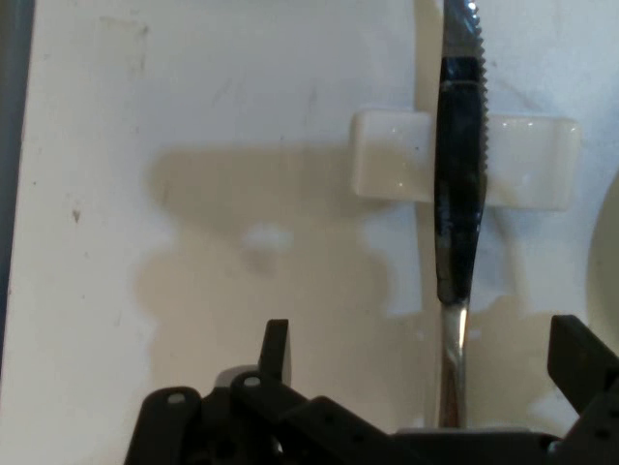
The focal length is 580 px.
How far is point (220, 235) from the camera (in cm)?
23.5
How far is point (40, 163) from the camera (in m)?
0.241
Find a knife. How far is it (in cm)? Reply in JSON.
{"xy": [460, 181], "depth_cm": 20.0}
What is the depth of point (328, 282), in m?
0.232
